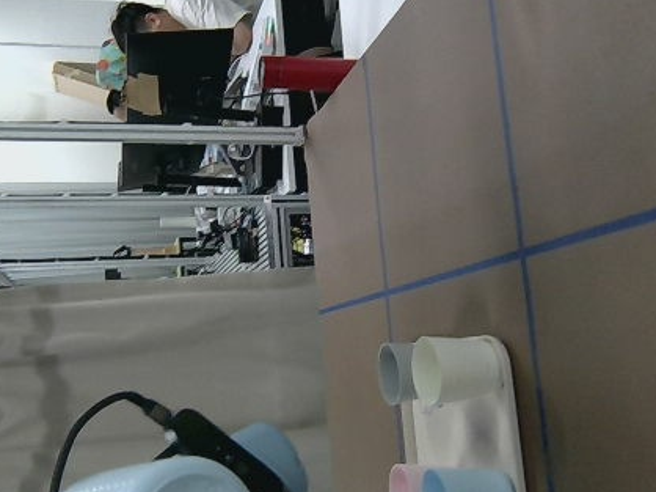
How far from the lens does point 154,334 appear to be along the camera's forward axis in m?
1.97

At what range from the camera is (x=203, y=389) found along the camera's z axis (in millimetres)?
1983

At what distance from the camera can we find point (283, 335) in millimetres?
2060

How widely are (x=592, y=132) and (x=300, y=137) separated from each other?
956 mm

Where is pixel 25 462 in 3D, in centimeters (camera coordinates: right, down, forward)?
(-77.3, 55.4, 184.5)

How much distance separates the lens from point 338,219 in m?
1.38

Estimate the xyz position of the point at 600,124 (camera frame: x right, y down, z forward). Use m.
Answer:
(0.238, -0.106, 0.639)

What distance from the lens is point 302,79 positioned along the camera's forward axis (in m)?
1.41

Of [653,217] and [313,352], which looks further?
[313,352]

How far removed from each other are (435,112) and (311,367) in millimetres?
1244

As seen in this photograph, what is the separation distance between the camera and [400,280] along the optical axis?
108.6 cm

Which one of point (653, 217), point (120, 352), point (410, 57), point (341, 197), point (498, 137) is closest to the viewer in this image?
point (653, 217)

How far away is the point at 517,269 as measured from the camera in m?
0.78

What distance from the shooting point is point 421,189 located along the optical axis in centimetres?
100.6

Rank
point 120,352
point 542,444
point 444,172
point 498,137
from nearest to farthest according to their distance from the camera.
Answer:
point 542,444, point 498,137, point 444,172, point 120,352

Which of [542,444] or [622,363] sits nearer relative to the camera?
[622,363]

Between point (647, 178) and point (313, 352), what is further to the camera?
point (313, 352)

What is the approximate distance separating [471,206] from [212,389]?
129.9cm

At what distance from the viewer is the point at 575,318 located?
0.68 meters

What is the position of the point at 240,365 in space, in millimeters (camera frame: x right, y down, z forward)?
(-243, 332, 2017)

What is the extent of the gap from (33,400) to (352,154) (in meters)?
1.15

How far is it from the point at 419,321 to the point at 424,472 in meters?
0.24

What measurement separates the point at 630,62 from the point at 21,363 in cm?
171.6
